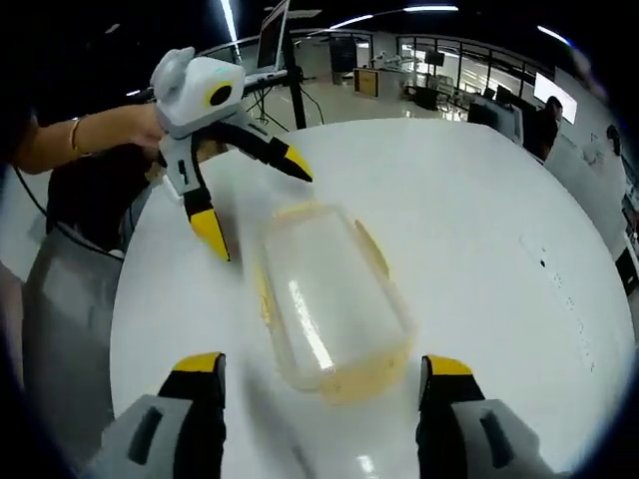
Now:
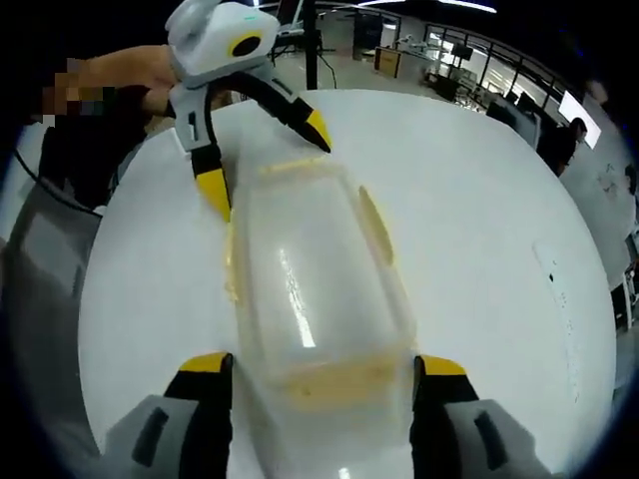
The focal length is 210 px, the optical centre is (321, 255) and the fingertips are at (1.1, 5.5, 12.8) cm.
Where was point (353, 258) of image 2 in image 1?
[357, 279]
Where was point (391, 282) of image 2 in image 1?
[391, 292]
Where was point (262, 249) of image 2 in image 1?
[281, 285]
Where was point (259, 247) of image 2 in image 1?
[279, 284]
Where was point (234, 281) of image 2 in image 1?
[267, 311]
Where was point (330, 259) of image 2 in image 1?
[337, 283]
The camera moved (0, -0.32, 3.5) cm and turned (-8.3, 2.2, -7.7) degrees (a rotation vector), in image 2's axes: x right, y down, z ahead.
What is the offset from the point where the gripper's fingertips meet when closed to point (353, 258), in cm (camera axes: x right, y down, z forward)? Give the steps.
In image 1: (357, 279)
Lens distortion: small
Without the rotation = (357, 279) rotated by (8.3, -2.2, 7.7) degrees = (347, 253)
Shift in x = 347 - 353 = -6 px, too small to triangulate
Depth ≈ 15.1 cm
Right of the camera = (x - centre x) × depth / focal length = (353 - 321) × 15.1 / 210 = 2.3 cm
Down from the camera = (y - centre y) × depth / focal length = (258 - 255) × 15.1 / 210 = 0.2 cm
Offset = (right, down, depth) - fingertips = (2.3, 0.2, 15.1) - (1.1, 5.5, 12.8) = (1.2, -5.3, 2.3) cm
Between the fingers? no
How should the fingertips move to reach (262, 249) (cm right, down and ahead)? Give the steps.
In image 1: (281, 285)
Lens distortion: too large to triangulate
Depth ≈ 15.3 cm
Right of the camera = (x - centre x) × depth / focal length = (262 - 321) × 15.3 / 210 = -4.3 cm
Down from the camera = (y - centre y) × depth / focal length = (249 - 255) × 15.3 / 210 = -0.4 cm
Offset = (right, down, depth) - fingertips = (-4.3, -0.4, 15.3) - (1.1, 5.5, 12.8) = (-5.4, -5.9, 2.5) cm
Between the fingers? no
